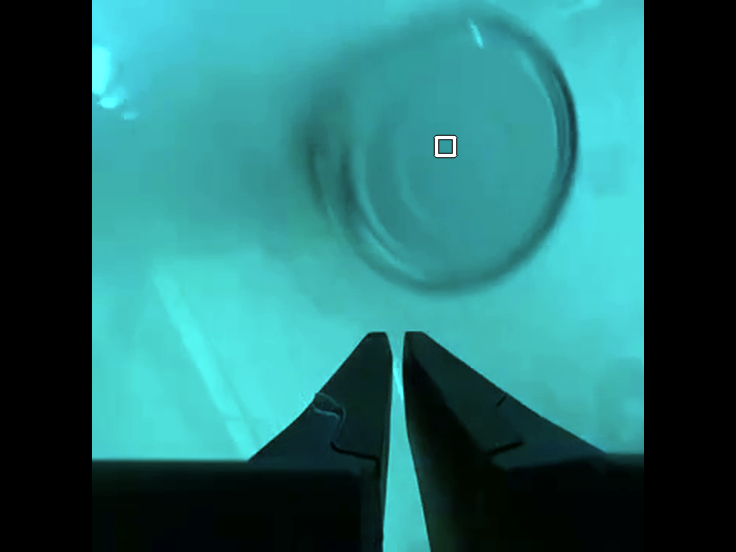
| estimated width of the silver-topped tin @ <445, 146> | 102 mm |
